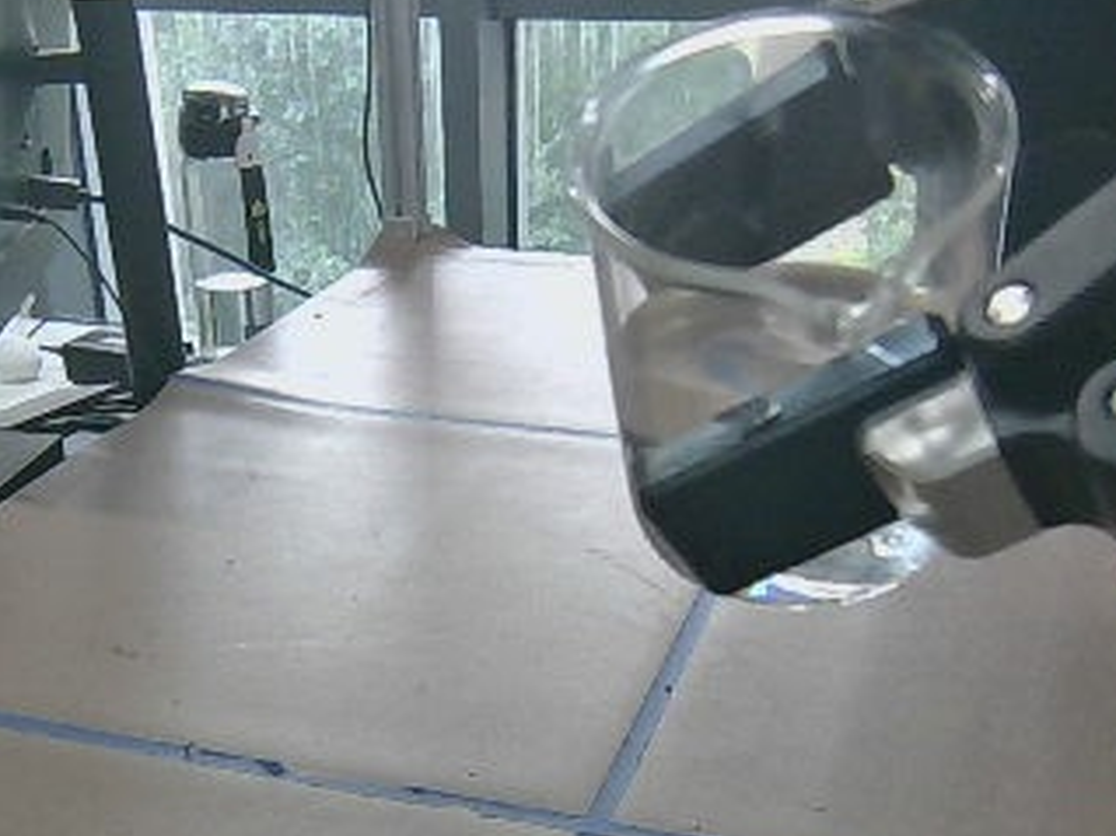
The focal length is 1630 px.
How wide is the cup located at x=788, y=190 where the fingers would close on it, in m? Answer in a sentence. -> For the cup located at x=788, y=190, the width is 0.050 metres.
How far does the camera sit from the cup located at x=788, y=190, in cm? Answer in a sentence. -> Looking through the camera, the cup located at x=788, y=190 is about 19.4 centimetres away.
